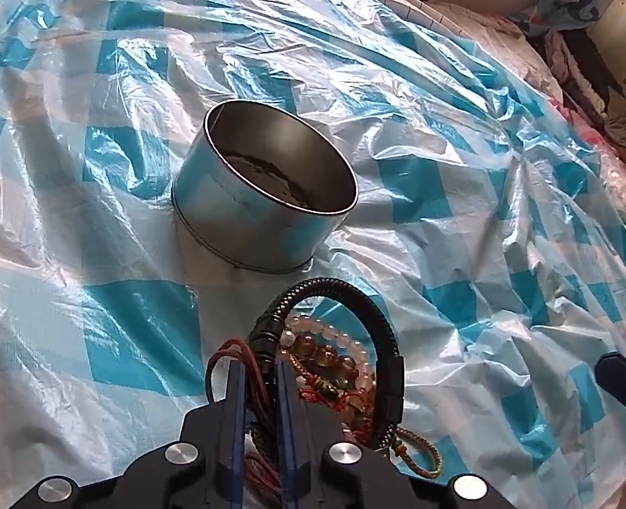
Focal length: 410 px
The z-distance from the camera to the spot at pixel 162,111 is 258mm.
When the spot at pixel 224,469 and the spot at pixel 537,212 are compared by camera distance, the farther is the spot at pixel 537,212.
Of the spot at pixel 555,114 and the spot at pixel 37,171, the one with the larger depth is the spot at pixel 555,114.
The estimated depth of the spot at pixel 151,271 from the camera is 185mm.
